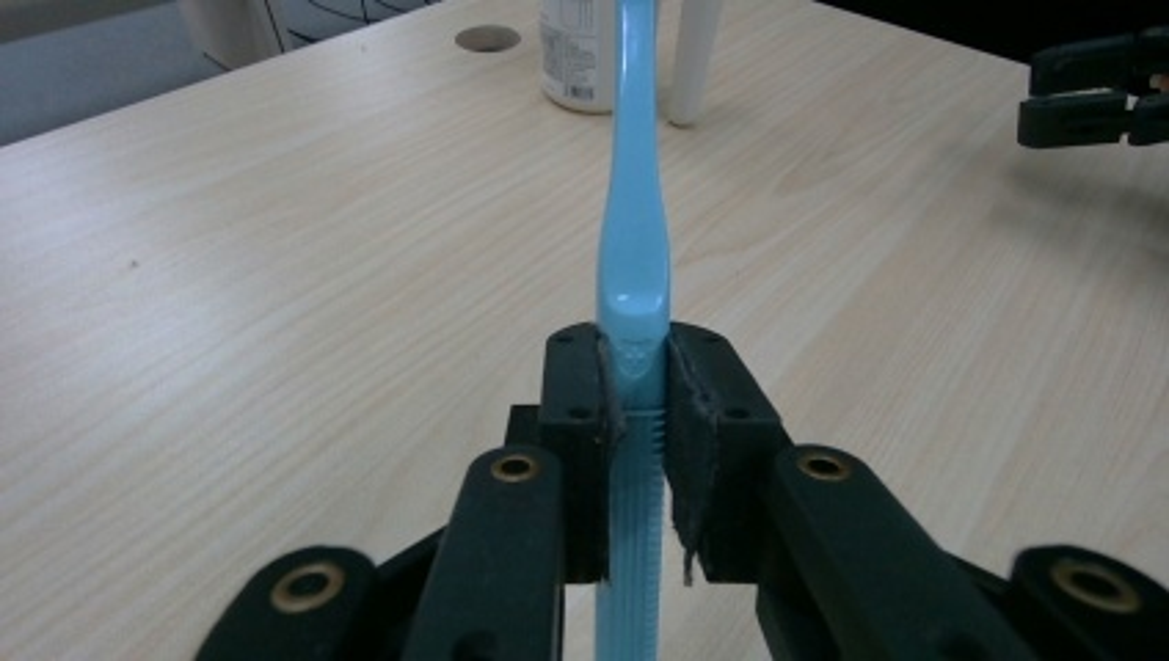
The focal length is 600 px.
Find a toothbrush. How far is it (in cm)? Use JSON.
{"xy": [629, 466], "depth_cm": 9.6}
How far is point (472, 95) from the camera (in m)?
0.39
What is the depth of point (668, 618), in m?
0.18
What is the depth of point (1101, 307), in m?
0.28
